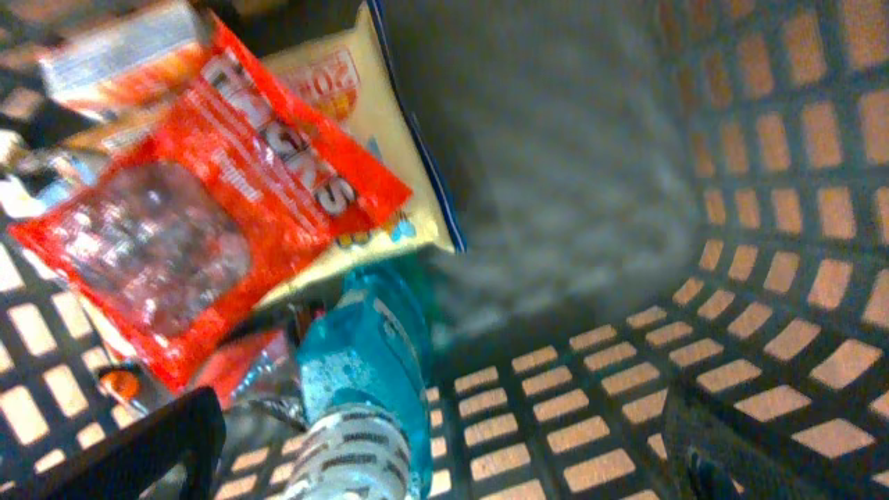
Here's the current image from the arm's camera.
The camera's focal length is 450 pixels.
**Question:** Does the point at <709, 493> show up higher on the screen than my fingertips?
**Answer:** no

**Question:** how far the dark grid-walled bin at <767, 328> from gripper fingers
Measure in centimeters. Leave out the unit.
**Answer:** 18.2

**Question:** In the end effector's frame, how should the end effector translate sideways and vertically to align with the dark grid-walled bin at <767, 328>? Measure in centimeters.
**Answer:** right: 14.6, down: 4.9

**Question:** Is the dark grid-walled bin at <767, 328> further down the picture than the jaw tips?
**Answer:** no

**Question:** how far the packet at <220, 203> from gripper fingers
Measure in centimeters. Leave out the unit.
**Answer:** 16.1

